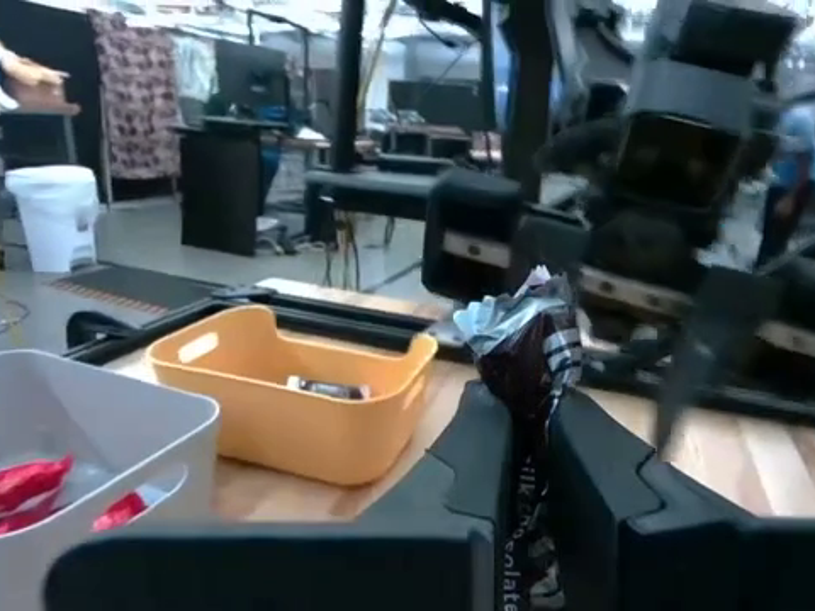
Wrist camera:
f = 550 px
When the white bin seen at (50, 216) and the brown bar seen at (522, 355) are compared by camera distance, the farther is the white bin.
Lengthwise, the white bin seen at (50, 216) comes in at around 0.66 metres.
